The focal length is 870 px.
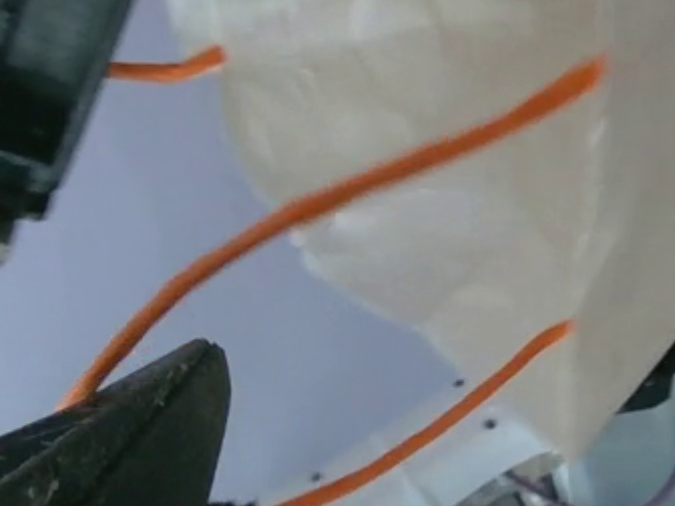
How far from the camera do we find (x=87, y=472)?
0.101 meters

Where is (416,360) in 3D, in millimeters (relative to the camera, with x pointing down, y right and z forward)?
(107, 82, 875)

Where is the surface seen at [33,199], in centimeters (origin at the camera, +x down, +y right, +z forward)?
(-1.4, -7.6, 23.9)

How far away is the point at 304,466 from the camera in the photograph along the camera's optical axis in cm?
86.2

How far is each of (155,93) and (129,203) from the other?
0.092m

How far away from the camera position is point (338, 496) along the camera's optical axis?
1.687 ft

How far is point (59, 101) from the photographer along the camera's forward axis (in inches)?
8.89

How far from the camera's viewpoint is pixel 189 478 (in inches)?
5.22

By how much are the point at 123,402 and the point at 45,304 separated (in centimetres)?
65.7

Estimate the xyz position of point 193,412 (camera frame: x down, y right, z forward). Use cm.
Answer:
(2.3, -2.0, 13.4)

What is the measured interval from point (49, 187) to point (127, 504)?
0.141 meters

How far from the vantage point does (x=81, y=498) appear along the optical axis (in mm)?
100

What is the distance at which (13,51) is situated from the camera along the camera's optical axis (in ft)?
0.713

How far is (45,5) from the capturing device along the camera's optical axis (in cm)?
21.0

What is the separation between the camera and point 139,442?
0.375ft

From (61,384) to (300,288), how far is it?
209mm
